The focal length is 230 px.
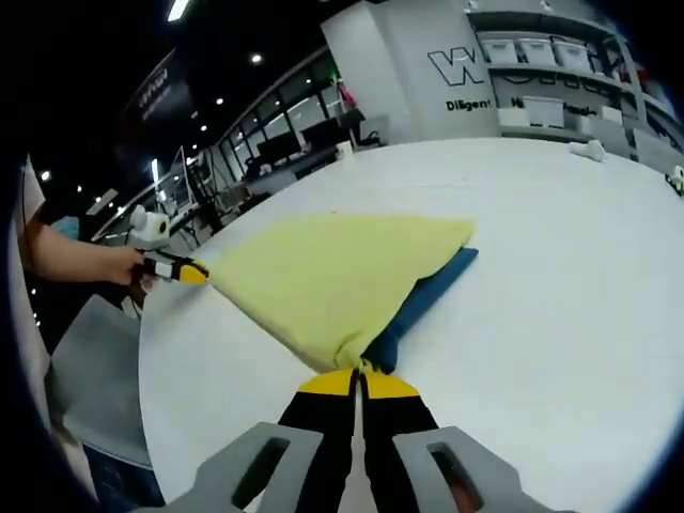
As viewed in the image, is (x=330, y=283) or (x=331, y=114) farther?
(x=331, y=114)

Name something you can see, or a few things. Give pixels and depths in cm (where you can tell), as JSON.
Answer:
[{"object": "grey chair", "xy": [96, 374]}, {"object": "blue template", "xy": [423, 299], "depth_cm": 15.9}, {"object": "garment", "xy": [331, 267], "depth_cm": 23.5}]

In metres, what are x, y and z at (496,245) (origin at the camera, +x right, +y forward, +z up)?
(0.143, 0.195, 0.022)

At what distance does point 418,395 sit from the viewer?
0.257 ft

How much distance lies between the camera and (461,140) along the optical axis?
28.51 inches

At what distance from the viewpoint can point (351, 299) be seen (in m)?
0.181

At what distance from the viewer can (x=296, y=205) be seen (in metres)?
0.546

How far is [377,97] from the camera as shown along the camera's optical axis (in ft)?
6.602

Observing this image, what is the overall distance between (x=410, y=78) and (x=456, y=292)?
2762 mm

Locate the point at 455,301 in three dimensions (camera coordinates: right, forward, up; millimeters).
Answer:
(79, 161, -27)

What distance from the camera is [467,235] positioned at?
220 mm

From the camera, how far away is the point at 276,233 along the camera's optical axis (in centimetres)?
39.0

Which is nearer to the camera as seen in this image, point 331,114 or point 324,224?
point 324,224

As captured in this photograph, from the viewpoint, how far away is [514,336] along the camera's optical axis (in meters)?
0.118

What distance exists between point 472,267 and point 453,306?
4.9 cm

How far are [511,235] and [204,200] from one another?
3.375 feet

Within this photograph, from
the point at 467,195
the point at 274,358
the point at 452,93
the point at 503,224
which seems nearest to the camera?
the point at 274,358
